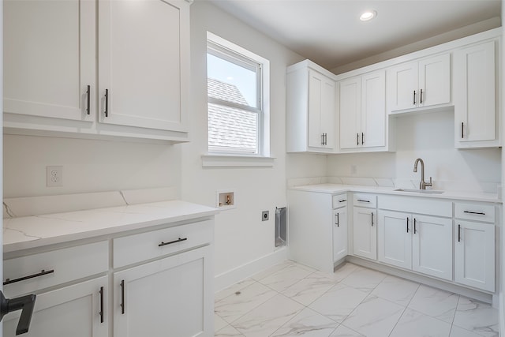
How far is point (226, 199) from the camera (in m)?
2.388
